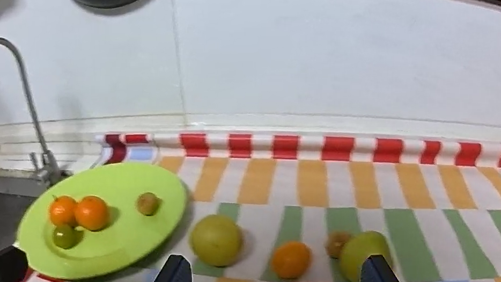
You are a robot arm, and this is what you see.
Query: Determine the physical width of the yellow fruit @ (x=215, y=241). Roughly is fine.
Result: 5 centimetres
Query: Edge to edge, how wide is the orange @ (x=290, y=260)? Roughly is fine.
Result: That'd be about 4 centimetres.
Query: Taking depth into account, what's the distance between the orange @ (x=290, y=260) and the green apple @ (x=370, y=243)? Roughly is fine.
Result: ~7 centimetres
